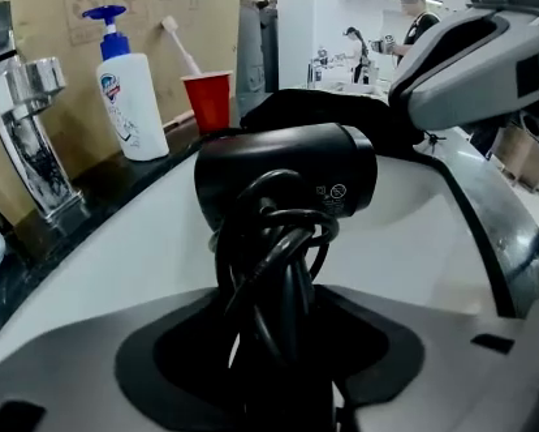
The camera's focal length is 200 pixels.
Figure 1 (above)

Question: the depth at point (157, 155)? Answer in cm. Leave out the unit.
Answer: 20.0

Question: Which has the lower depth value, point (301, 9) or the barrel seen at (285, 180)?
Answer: barrel seen at (285, 180)

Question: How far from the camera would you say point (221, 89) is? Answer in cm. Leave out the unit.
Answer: 22.7

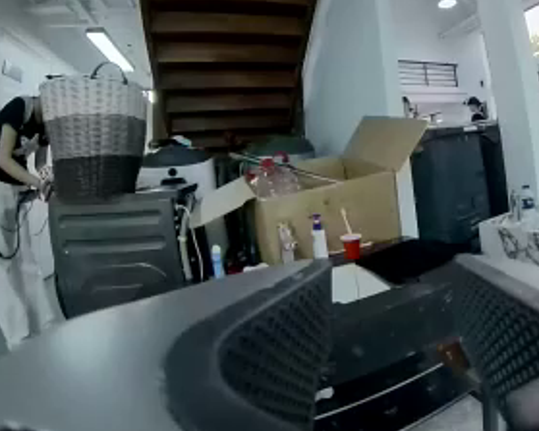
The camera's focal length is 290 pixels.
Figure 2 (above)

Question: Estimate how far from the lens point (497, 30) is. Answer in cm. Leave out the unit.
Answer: 115.6

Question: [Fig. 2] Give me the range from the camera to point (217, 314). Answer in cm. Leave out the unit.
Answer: 8.8

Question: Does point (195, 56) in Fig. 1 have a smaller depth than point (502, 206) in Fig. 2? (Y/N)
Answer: Y.

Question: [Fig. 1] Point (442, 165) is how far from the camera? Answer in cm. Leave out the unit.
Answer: 17.8

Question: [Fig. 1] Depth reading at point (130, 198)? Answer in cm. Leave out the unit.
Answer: 17.1

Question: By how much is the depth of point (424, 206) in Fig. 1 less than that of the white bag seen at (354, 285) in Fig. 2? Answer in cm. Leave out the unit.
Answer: 85.1

